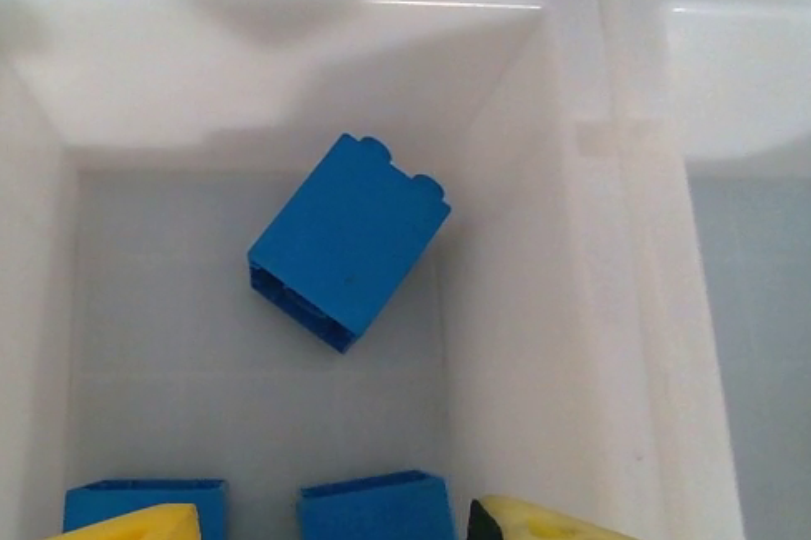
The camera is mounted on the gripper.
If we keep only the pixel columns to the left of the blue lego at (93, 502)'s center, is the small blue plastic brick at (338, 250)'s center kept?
no

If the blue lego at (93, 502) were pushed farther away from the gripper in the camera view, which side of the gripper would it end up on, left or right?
left

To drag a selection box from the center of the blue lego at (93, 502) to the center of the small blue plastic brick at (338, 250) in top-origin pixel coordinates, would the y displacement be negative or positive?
negative

